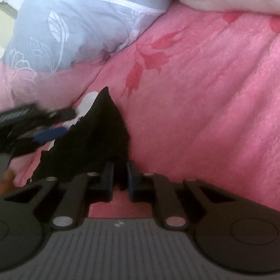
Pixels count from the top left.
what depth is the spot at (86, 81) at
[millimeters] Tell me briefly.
Somewhere near 362 mm.
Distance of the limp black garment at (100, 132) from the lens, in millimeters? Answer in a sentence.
I'd say 221 mm.
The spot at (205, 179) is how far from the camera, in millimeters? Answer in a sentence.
I'd estimate 116 mm.
